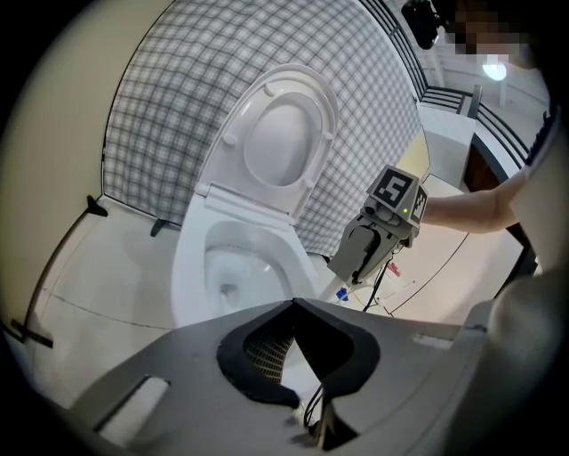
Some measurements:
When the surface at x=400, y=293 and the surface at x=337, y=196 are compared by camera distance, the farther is the surface at x=400, y=293.
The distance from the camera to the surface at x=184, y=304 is 14.0 cm.
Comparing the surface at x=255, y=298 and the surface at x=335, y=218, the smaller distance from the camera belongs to the surface at x=255, y=298.
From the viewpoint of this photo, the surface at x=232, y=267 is 45.4 cm away.
